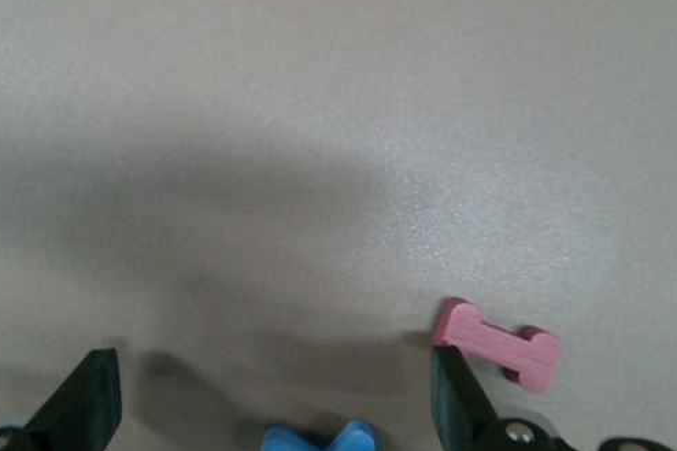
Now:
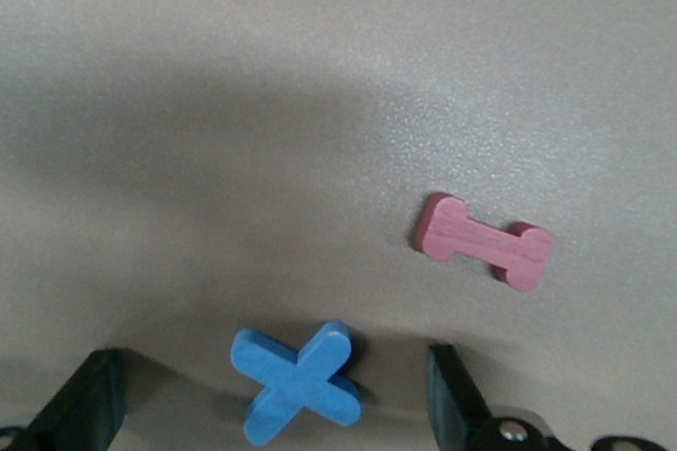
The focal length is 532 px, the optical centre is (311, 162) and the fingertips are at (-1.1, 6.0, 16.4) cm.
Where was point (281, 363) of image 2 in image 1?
out of view
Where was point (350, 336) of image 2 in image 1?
[373, 435]
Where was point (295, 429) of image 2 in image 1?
out of view
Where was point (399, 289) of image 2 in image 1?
[418, 388]
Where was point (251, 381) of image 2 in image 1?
out of view
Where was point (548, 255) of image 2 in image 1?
[558, 358]
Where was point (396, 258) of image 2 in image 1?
[415, 358]
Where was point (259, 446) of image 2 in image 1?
out of view
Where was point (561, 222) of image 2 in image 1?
[568, 326]
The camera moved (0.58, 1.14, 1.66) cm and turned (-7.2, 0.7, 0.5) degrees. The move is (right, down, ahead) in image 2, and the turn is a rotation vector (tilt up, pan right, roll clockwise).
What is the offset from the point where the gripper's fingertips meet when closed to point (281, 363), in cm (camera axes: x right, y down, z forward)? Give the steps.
Same point in image 1: out of view, so can't triangulate
Depth ~ 13.8 cm
Right of the camera = (x - centre x) * depth / focal length = (281 - 311) * 13.8 / 532 = -0.8 cm
Down from the camera = (y - centre y) * depth / focal length = (363 - 162) * 13.8 / 532 = 5.2 cm
From the fingertips = (right, down, depth) - fingertips = (-0.8, 5.2, 13.8) - (-1.1, 6.0, 16.4) = (0.3, -0.8, -2.6) cm
Would closing now pinch that exact spot? maybe
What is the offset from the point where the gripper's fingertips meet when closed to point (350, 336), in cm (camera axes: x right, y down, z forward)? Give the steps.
Same point in image 1: (373, 435)
Lens distortion: small, but the parallax is too slight for a reliable depth
Depth ~ 14.5 cm
Right of the camera = (x - centre x) * depth / focal length = (350 - 311) * 14.5 / 532 = 1.1 cm
Down from the camera = (y - centre y) * depth / focal length = (336 - 162) * 14.5 / 532 = 4.7 cm
From the fingertips = (right, down, depth) - fingertips = (1.1, 4.7, 14.5) - (-1.1, 6.0, 16.4) = (2.2, -1.3, -1.9) cm
Would closing now pinch that exact spot? maybe
